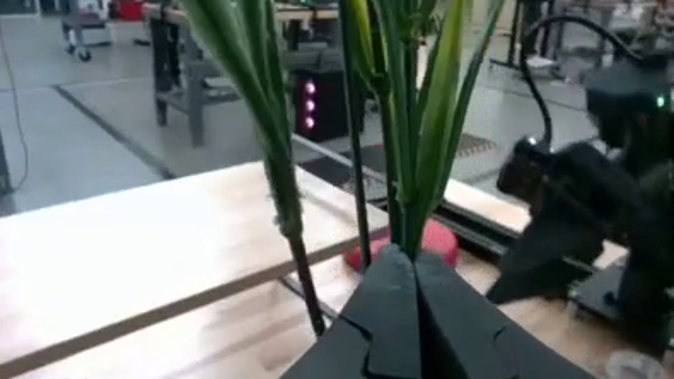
The distance separating the surface at 616,188 and the surface at 103,144 is roughly 353.6 centimeters.
The surface at 616,188 has a depth from the camera of 40.6 centimeters.
From the viewpoint of this photo, the surface at 406,359 is 6.6 centimeters away.
A string stretched from the surface at 21,181 to the surface at 302,323 would measure 285.9 centimeters.
